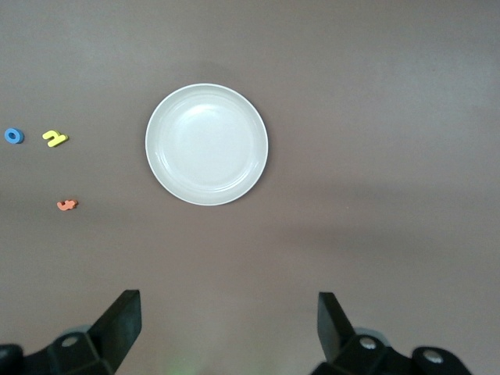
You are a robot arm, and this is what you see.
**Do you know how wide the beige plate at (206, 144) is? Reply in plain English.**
19.9 centimetres

